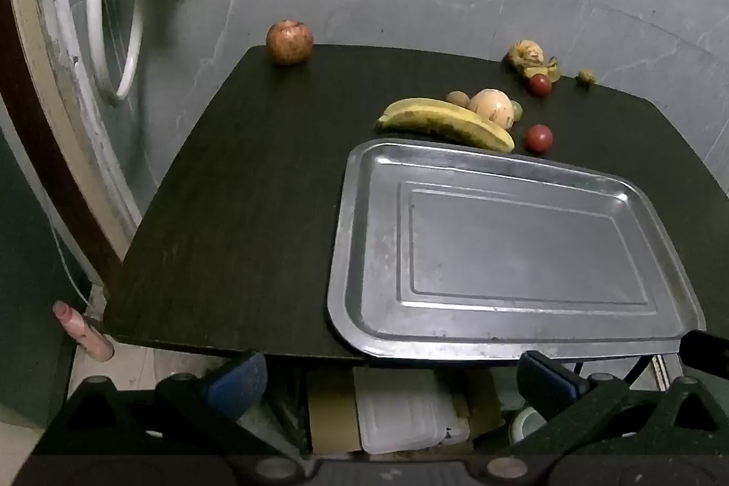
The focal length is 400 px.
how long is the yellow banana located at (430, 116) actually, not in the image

13.6cm

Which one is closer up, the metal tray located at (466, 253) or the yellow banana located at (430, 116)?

the metal tray

